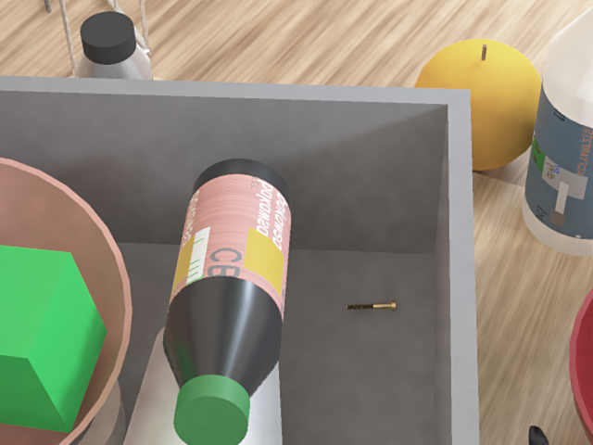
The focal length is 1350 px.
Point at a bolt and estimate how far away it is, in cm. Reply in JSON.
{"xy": [374, 306], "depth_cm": 72.7}
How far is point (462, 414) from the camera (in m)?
0.549
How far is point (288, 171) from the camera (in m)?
0.710
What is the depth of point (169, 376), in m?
0.616
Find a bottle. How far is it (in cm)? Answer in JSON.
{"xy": [227, 298], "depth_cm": 56.6}
